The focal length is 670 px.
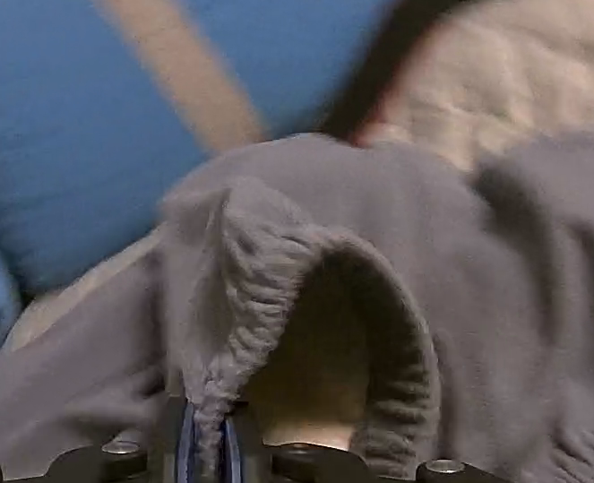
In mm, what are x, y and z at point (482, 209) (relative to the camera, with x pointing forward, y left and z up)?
(250, -71, 12)

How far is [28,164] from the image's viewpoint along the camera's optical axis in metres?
0.443

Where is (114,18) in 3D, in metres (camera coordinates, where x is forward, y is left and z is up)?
(0.446, 0.126, 0.160)

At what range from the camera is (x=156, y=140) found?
0.464 metres

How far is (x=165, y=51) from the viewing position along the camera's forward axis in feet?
1.499

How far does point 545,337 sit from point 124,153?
1.130 feet

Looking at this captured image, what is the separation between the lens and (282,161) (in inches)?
11.57

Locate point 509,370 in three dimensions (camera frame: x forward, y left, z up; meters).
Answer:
(0.186, -0.062, -0.037)

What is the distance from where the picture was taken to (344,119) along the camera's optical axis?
451mm

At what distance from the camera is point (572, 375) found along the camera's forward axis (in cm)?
19.2

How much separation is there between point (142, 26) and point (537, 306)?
1.171ft

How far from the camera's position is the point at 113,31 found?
44.7 cm

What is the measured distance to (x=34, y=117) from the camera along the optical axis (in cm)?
43.9

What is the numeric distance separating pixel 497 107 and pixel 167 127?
0.745 ft

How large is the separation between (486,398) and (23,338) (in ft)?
1.160

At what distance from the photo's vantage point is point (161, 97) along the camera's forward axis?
0.461 meters

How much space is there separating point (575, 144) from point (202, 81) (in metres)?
0.295

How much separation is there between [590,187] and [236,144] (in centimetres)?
31.2
